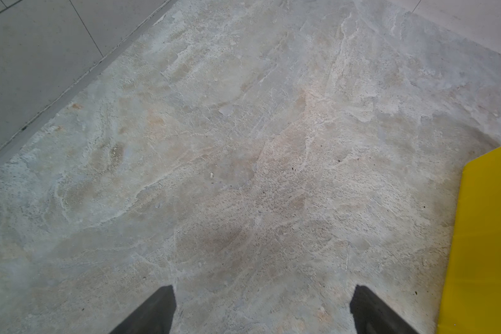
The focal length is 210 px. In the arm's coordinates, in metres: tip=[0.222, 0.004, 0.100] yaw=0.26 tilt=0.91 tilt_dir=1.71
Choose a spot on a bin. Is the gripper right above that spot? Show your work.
Bin: at (494, 236)
Going straight down, the gripper lands at: (248, 281)
Gap right in the picture ≈ 0.222 m
Gap up in the picture ≈ 0.034 m
Picture right, in the arm's axes = (cos(yaw), sin(yaw)) = (cos(0.26), sin(0.26)) = (0.966, 0.257)
Picture up, in the arm's axes = (-sin(yaw), cos(yaw)) = (-0.257, 0.966)
Move = gap right × picture right + gap up × picture up = 0.222 × (0.966, 0.257) + 0.034 × (-0.257, 0.966) = (0.206, 0.090) m
New position = tip + move = (0.222, 0.004) + (0.206, 0.090) = (0.428, 0.094) m
Distance to move = √(0.206² + 0.090²) = 0.225 m
Lined up (within 0.02 m)? 0.225 ≥ 0.02, so no
